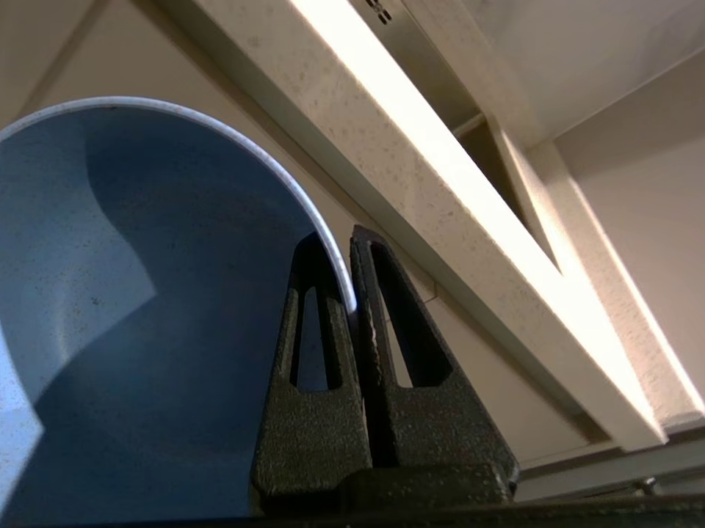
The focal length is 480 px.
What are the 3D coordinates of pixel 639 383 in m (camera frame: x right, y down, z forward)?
(0.315, 0.133, 0.558)

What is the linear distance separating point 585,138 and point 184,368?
35.22 inches

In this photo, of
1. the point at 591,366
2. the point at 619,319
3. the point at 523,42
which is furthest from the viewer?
the point at 523,42

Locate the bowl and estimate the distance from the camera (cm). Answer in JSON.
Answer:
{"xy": [81, 315], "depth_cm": 15.9}

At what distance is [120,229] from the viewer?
0.158m

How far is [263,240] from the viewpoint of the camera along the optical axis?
151mm

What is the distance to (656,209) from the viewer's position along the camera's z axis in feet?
2.288

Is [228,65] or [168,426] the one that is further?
[228,65]

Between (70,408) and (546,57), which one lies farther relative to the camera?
(546,57)

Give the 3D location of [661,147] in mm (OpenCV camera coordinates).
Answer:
(458, -175, 760)

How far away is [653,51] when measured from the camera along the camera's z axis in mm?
834

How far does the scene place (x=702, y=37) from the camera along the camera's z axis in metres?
0.818

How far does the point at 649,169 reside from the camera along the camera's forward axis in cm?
74.7

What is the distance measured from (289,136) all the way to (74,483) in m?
0.245

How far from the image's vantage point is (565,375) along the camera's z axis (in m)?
0.473

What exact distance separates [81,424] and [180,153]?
95 mm

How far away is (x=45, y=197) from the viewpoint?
142 mm

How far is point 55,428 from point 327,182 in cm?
24.4
